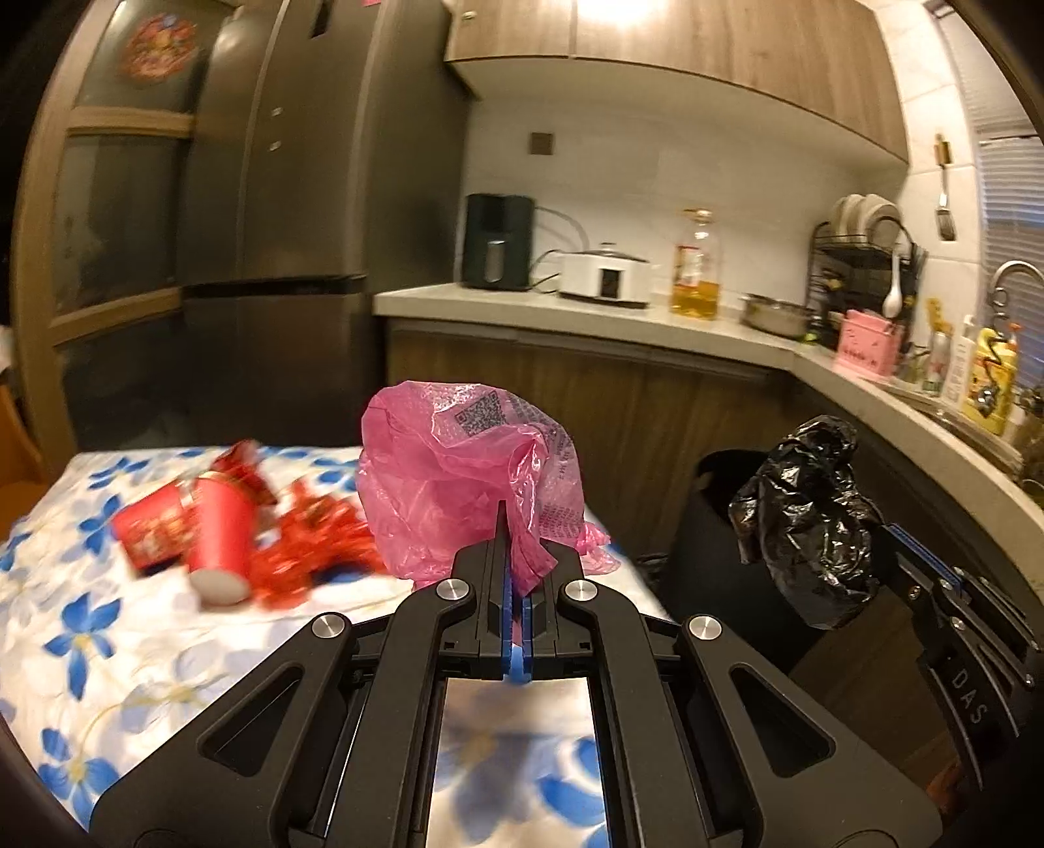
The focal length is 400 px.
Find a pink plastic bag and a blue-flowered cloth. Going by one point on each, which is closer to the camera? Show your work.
Pink plastic bag: at (447, 451), depth ≈ 11.2 cm
Blue-flowered cloth: at (520, 743), depth ≈ 17.0 cm
Depths: 11.2 < 17.0
Closer: pink plastic bag
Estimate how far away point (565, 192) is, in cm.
121.5
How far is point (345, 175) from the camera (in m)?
0.668
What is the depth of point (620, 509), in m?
0.968
